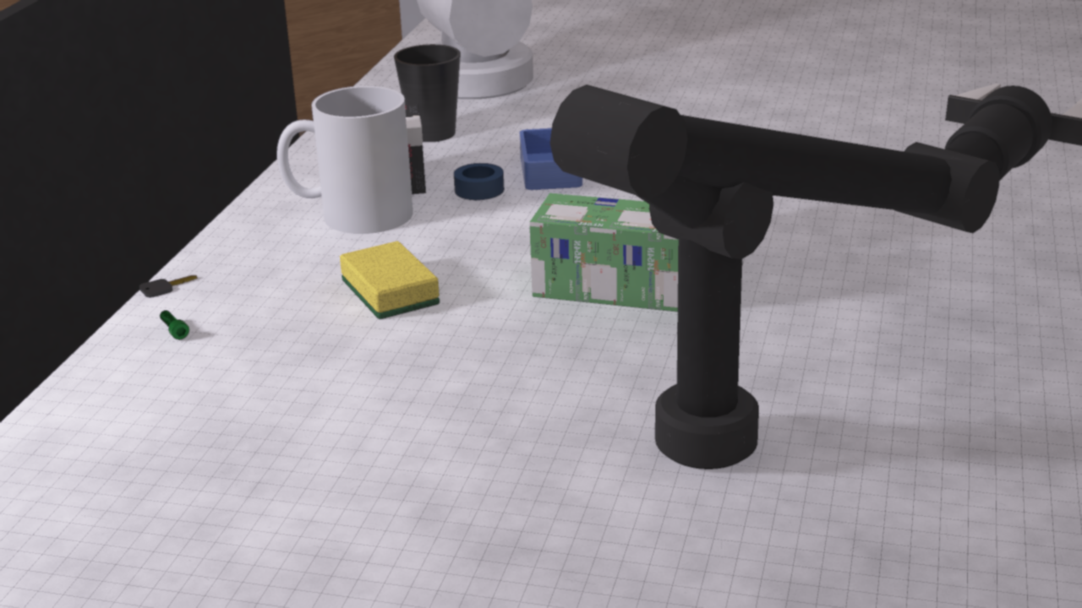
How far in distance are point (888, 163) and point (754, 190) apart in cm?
13.4

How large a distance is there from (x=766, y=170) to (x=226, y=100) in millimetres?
1305

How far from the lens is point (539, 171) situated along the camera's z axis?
1.489 m

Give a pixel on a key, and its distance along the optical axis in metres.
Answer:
[163,285], 1.329 metres

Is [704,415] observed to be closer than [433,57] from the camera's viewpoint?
Yes

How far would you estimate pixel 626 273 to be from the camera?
1260mm

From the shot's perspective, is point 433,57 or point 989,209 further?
point 433,57

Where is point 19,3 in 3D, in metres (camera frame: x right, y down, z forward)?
(-0.560, -0.322, 1.649)

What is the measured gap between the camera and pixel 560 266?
1.275m

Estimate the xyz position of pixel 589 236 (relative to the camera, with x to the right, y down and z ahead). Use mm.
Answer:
(40, -56, 1254)

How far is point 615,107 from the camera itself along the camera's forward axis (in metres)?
0.887

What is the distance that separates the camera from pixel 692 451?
105.0 centimetres

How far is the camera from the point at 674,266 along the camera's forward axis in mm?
1245

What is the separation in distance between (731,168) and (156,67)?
116.4 cm

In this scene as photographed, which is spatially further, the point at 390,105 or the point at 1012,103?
the point at 390,105

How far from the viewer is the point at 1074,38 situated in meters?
1.856

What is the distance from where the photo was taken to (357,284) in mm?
1295

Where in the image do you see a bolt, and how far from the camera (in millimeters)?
(175, 325), 1241 millimeters

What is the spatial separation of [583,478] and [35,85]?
36.00 inches
